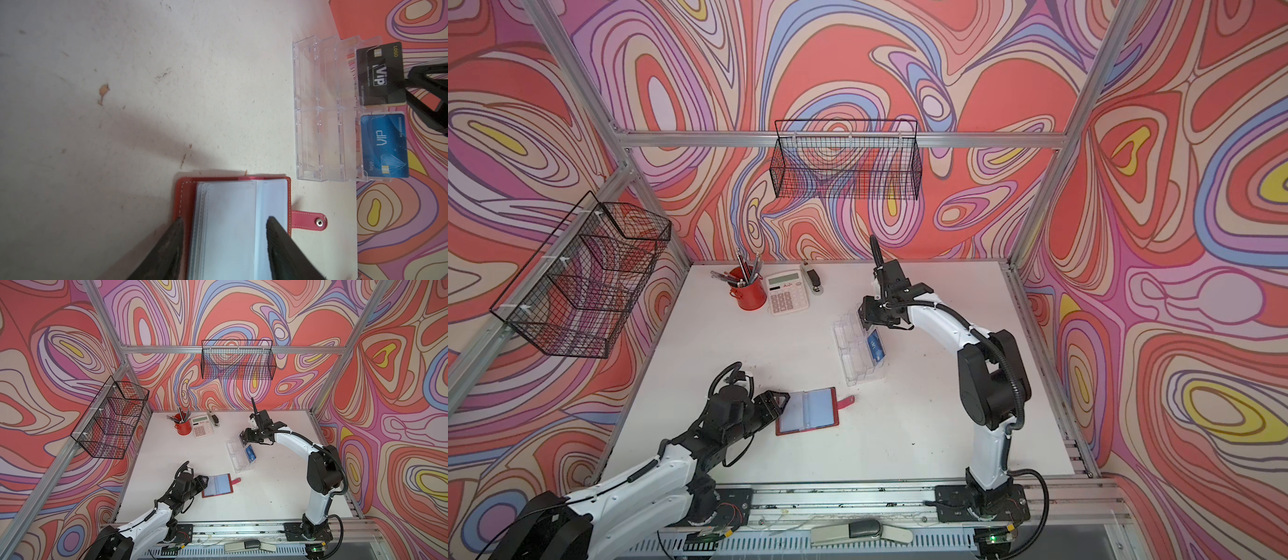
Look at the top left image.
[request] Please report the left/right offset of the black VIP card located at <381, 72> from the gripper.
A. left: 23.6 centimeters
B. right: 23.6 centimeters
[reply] B. right: 23.6 centimeters
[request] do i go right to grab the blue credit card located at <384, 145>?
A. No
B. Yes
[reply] B. Yes
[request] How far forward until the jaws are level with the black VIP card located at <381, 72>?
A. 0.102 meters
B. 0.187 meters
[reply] B. 0.187 meters
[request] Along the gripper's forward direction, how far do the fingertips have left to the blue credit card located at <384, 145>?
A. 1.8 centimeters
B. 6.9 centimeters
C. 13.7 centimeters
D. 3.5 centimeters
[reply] C. 13.7 centimeters
